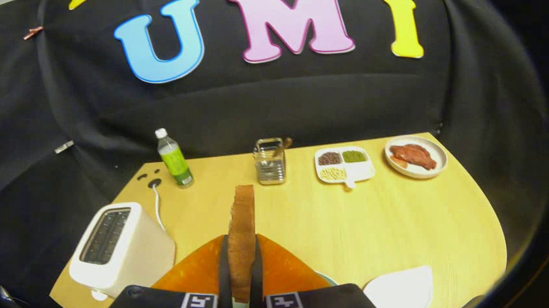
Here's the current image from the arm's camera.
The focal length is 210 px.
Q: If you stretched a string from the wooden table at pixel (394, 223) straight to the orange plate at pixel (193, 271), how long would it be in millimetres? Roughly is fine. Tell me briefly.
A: 427 mm
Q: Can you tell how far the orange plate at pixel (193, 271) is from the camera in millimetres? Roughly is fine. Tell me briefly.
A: Maybe 87 mm.
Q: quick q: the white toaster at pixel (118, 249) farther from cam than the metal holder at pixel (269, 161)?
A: nope
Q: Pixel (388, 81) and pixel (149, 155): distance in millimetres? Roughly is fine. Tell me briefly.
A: About 969 mm.
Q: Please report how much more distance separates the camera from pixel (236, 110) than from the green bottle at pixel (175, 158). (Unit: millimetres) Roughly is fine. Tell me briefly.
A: Just about 116 mm.
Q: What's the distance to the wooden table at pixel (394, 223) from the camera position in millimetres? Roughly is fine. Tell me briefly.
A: Estimated at 378 mm.
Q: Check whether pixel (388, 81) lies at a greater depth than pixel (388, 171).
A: yep
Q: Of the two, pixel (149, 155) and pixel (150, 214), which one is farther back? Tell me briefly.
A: Probably pixel (149, 155).
